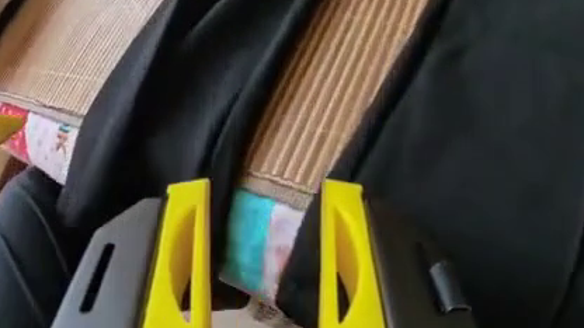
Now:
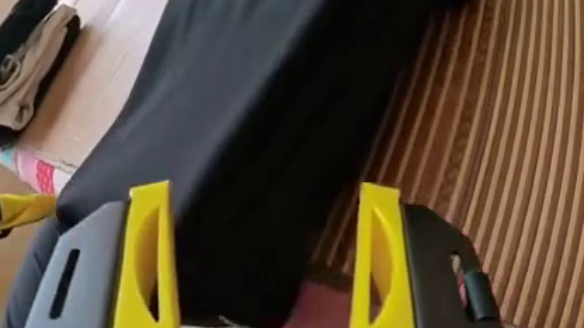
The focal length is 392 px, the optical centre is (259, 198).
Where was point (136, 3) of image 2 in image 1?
out of view
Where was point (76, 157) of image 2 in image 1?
[59, 100]
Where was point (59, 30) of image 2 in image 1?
out of view
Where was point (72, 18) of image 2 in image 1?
out of view
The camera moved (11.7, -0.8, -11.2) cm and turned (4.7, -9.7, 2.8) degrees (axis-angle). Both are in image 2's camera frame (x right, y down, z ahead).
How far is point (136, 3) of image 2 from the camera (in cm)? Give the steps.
In image 1: out of view, so can't triangulate
Estimated depth ~ 65.0 cm
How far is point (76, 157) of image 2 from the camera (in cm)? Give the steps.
In image 1: (59, 100)
Lens distortion: too large to triangulate
Estimated depth ~ 52.3 cm
